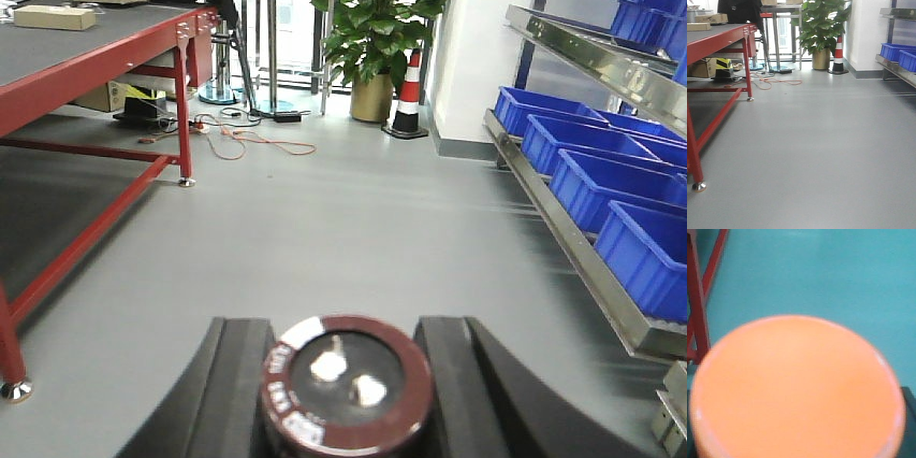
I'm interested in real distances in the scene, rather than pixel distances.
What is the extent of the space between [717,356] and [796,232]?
2.459 m

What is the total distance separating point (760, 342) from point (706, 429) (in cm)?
2.6

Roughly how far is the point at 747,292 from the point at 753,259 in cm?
33.8

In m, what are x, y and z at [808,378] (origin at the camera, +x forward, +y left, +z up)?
(0.093, -0.002, -0.008)

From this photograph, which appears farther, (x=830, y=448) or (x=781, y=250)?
(x=781, y=250)

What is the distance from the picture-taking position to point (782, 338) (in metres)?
0.100

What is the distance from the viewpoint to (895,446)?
0.273 ft

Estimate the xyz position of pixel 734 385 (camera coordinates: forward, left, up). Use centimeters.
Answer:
(9.0, 1.6, -1.0)

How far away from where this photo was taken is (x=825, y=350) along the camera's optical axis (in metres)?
0.098

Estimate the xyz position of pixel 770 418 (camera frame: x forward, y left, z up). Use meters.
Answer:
(0.085, 0.007, -0.016)

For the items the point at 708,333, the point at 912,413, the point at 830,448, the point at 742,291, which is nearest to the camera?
the point at 830,448

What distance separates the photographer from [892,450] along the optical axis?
0.270 feet

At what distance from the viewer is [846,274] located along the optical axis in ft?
6.826

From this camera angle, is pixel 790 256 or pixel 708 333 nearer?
pixel 708 333

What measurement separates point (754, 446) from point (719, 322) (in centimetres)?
167.5

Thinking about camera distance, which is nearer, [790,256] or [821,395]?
[821,395]

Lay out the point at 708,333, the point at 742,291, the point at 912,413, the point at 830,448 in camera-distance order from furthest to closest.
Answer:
the point at 742,291 → the point at 708,333 → the point at 912,413 → the point at 830,448

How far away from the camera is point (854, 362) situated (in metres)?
0.096

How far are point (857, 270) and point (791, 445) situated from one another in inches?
82.73

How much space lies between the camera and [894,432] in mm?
84

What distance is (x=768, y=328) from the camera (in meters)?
0.102

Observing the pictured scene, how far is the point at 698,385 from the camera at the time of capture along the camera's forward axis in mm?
90

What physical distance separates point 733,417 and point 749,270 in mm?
2040
